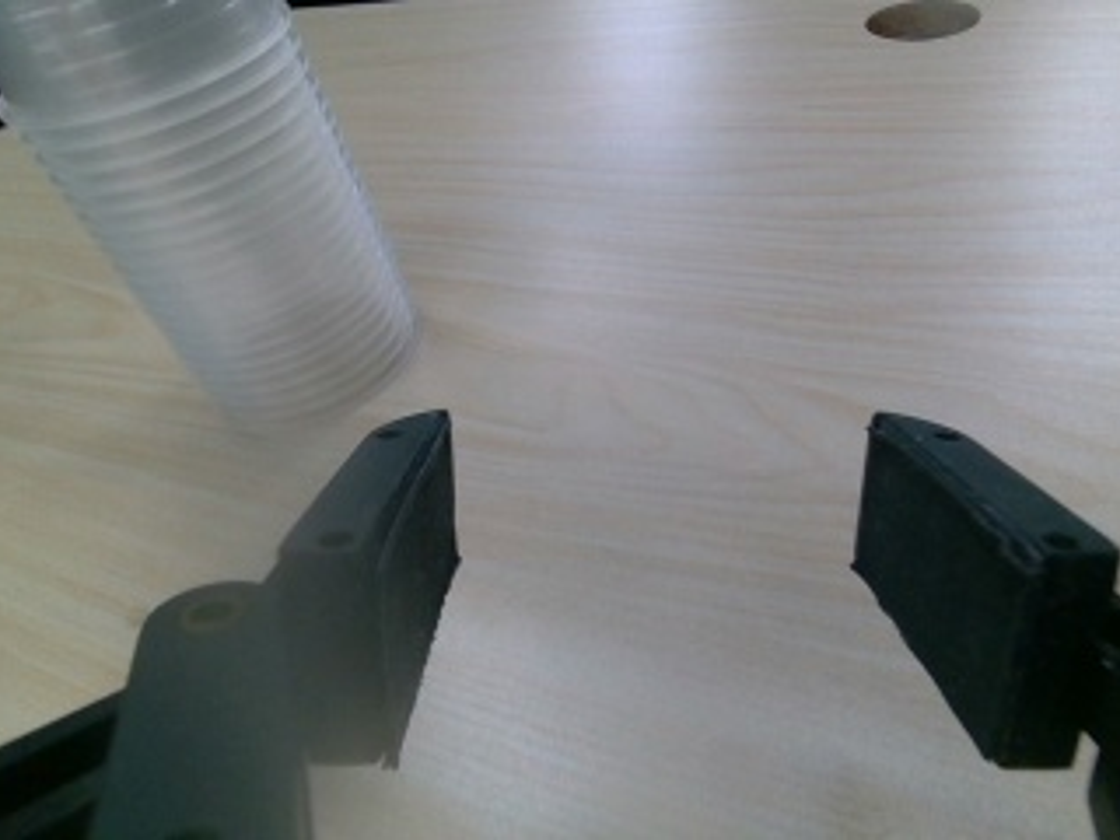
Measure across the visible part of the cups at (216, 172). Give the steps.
True span ≈ 6.6 cm
Opposite edges: (88, 230), (334, 120)
Apparent span = √((334 - 88)² + (230 - 120)²) = 269 px
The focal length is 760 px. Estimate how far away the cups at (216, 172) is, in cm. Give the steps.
Depth = focal length × true span / apparent span = 760 × 6.6 / 269 = 18.6 cm
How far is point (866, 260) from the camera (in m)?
0.231
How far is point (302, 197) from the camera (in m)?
0.192
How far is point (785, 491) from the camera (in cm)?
17.7
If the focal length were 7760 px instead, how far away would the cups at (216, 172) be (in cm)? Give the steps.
Depth = focal length × true span / apparent span = 7760 × 6.6 / 269 = 190.4 cm
